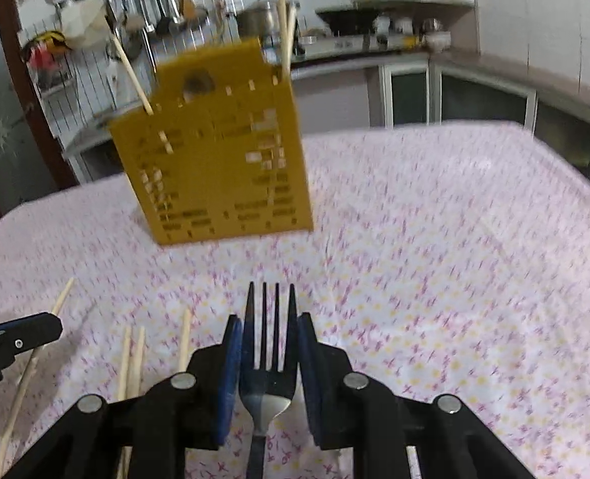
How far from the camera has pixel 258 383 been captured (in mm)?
102

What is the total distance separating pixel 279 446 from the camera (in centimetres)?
13.3

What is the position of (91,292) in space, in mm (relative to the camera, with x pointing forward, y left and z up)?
(241, 187, -50)

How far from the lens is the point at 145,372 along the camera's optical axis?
175mm

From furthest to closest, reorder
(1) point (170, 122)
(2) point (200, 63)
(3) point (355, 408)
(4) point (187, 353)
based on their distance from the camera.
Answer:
(2) point (200, 63) > (1) point (170, 122) > (4) point (187, 353) > (3) point (355, 408)

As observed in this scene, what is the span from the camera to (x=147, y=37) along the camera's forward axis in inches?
39.55

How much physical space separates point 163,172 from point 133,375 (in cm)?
16.1

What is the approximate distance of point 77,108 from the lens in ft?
3.593

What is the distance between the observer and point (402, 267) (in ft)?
0.719

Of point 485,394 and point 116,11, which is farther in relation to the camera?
point 116,11

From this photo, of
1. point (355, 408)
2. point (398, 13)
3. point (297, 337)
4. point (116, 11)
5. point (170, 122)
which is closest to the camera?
point (355, 408)

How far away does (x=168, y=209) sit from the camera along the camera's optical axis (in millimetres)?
258

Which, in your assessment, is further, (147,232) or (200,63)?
(147,232)

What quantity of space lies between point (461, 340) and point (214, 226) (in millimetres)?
216

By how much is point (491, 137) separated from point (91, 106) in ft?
4.964

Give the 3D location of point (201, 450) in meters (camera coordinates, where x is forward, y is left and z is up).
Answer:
(0.133, 0.047, -0.113)

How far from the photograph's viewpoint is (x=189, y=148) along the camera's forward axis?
0.224 m

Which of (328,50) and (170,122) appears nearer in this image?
(170,122)

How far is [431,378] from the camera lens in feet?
0.490

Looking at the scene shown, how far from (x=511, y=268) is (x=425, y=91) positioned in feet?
4.451

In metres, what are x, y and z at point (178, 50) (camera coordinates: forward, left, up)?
(1.166, 0.513, 0.872)

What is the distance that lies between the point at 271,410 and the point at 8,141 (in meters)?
1.721

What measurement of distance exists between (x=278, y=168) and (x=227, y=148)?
0.042 metres
